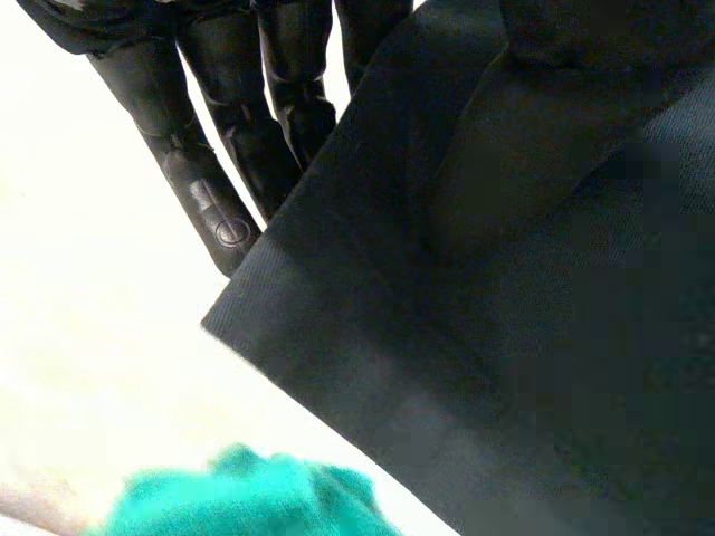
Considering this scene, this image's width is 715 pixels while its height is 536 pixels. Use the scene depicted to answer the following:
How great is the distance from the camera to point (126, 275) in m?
0.535

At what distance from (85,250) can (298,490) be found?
1.432ft

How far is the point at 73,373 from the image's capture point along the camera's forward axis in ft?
1.731

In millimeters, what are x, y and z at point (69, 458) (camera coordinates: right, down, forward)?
(-356, 230, 536)

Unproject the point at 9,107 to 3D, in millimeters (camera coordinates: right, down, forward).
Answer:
(-389, -183, 484)

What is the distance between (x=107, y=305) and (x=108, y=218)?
0.106m

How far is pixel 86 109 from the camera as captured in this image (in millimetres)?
506

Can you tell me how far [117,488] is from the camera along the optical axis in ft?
1.820

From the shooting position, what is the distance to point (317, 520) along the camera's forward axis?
225 millimetres

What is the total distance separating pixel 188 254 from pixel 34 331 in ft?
0.640

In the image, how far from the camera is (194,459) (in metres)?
0.580

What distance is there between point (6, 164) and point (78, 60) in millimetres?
144

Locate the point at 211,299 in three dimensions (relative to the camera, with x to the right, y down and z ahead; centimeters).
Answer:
(-19.0, 3.6, 56.8)

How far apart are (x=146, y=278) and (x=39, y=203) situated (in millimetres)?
142

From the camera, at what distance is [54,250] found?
1.672ft

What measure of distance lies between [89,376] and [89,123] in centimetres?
30.4

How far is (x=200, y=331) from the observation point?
1.860ft

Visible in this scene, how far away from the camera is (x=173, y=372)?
1.844 feet
